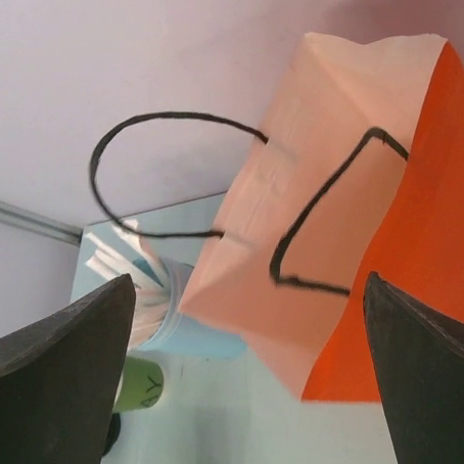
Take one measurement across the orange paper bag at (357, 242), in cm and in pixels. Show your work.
Real size ~ 19.8 cm
Endpoints: (287, 387), (452, 48)
Size in the image = sqrt((452 - 287)**2 + (387 - 48)**2) = 377 px
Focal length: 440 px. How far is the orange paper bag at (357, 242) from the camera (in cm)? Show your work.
Depth = focal length * real size / size in the image = 440 * 19.8 / 377 = 23.1 cm
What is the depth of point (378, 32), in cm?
36.6
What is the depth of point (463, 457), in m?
0.082
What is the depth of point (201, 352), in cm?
54.3
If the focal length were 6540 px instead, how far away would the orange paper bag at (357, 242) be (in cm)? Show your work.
Depth = focal length * real size / size in the image = 6540 * 19.8 / 377 = 343.5 cm
